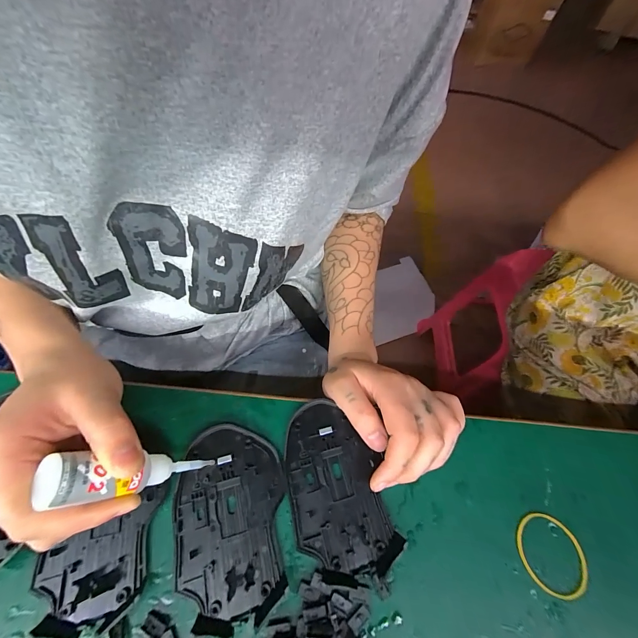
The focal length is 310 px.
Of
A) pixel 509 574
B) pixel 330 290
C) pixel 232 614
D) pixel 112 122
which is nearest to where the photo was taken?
pixel 112 122

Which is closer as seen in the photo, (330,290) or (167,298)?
(167,298)

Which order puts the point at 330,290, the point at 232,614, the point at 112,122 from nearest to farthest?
the point at 112,122
the point at 232,614
the point at 330,290

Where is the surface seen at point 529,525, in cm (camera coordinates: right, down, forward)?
(15.0, 14.7, 21.8)

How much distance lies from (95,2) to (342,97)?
0.356 feet

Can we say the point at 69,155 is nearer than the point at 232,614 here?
Yes

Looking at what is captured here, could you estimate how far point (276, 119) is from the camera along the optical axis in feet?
0.530

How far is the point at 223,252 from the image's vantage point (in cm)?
20.5

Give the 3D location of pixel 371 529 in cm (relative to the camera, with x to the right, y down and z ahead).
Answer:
(3.6, 14.4, 21.0)

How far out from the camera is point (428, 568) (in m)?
0.203

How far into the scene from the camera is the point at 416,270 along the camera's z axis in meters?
1.288

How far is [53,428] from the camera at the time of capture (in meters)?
0.164

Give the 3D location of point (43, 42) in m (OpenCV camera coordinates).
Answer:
(-0.104, -0.105, 0.116)

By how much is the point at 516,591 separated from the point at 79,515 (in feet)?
0.866

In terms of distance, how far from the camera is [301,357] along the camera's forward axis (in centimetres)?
41.3

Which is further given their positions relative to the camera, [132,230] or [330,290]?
[330,290]

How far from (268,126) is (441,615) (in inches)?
12.16

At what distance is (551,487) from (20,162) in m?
0.386

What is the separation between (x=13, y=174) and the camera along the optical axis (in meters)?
0.146

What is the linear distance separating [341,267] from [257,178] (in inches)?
6.73

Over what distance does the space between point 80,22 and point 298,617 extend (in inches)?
12.23

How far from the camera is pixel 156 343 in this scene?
1.079 ft

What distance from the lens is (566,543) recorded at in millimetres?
214
